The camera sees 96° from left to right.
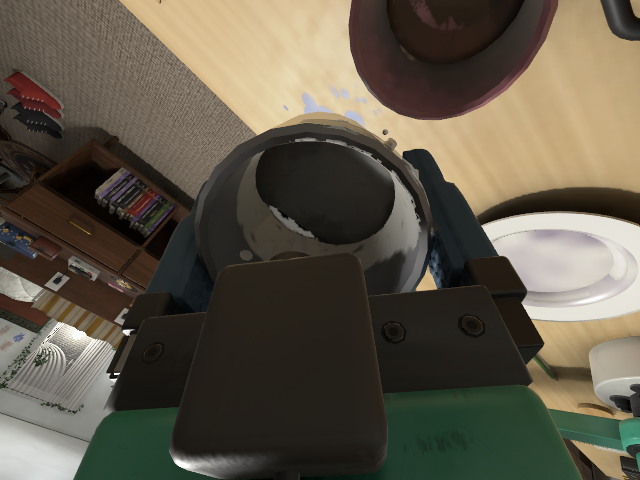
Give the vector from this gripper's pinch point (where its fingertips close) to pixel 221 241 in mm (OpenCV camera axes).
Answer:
(-32, 26, -26)

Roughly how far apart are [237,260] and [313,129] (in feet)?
0.190

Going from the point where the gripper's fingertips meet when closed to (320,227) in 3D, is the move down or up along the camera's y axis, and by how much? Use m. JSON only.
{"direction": "down", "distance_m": 0.019}

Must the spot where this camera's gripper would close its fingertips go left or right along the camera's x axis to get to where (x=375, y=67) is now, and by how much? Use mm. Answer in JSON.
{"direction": "right", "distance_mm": 28}

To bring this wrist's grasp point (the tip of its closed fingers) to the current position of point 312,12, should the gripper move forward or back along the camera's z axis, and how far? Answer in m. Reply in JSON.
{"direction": "forward", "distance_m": 0.066}

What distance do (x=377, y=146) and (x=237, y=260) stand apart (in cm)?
6.5

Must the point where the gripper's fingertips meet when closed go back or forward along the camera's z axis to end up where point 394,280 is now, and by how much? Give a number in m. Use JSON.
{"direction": "back", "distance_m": 0.024}

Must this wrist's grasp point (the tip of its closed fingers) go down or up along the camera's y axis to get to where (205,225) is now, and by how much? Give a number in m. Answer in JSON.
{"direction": "down", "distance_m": 0.021}

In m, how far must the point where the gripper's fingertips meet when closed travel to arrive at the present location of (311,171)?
0.005

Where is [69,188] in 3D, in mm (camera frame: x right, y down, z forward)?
(-1672, -344, 1942)

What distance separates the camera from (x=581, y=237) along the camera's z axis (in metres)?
0.243

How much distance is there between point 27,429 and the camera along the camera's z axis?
13.430 ft

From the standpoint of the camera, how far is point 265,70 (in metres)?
0.235

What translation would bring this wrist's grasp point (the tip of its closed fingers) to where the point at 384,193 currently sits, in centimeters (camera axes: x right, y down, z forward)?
(2.8, 0.7, -0.9)

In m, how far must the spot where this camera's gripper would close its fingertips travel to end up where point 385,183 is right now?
0.031

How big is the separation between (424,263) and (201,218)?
67mm

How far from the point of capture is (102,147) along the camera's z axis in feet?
5.771

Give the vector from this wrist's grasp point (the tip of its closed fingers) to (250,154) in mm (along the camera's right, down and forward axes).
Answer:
(-16, 3, -49)

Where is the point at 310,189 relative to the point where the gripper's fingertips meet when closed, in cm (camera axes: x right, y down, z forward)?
(-0.2, 0.2, 0.9)

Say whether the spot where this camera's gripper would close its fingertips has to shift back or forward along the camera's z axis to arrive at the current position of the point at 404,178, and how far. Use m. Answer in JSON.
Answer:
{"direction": "back", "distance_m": 0.048}
